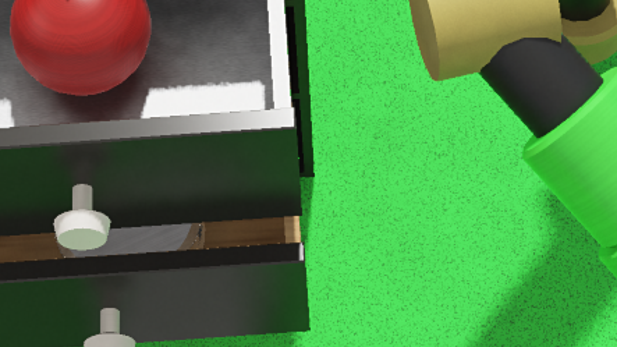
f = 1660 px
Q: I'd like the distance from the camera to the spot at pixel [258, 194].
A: about 84.3 centimetres
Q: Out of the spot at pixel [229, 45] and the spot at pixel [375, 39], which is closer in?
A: the spot at pixel [229, 45]
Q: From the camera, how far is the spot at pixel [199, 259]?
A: about 86.8 centimetres
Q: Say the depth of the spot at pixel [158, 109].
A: about 89.9 centimetres
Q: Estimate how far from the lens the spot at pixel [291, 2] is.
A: about 93.7 centimetres
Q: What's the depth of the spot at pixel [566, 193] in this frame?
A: about 88.1 centimetres
